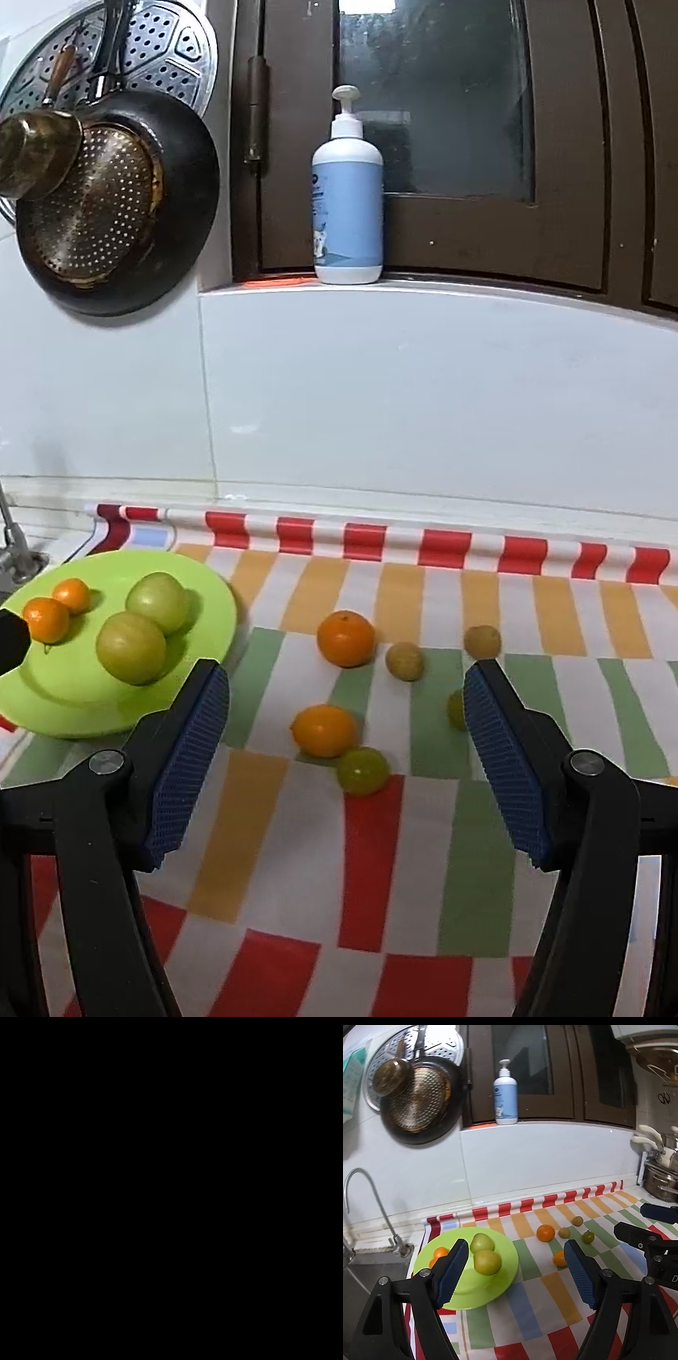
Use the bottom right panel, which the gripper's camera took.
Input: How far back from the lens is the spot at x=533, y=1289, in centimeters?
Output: Maybe 23.4 centimeters.
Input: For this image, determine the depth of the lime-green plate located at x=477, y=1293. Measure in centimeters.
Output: Looks like 22.3 centimeters.
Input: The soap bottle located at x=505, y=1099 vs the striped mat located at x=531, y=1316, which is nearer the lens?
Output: The striped mat is the nearer one.
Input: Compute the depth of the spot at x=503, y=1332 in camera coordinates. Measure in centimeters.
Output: It's 16.4 centimeters away.
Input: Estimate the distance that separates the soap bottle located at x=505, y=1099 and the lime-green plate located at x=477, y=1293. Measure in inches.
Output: I get 16.7 inches.
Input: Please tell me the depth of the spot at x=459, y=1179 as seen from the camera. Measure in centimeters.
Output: Its depth is about 40.3 centimeters.
